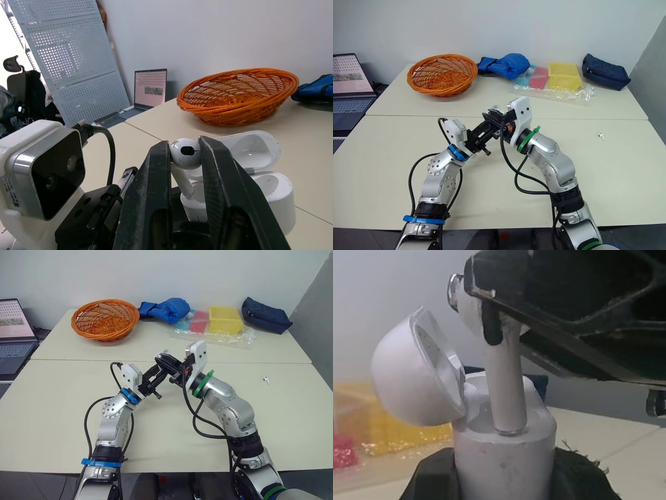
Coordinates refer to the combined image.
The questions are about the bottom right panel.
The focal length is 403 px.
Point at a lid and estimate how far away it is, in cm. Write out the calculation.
Location: (409, 369)
Endpoints: (390, 330), (445, 423)
Size in the image = √((445 - 390)² + (423 - 330)²) = 108 px
Real size ≈ 2.0 cm
Distance from the camera = focal length · real size / size in the image = 403 · 2.0 / 108 = 7.5 cm
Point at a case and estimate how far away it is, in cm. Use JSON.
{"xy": [505, 497], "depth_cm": 7.7}
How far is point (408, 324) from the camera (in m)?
0.072
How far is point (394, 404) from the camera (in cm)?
7.2
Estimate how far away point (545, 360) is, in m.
0.078
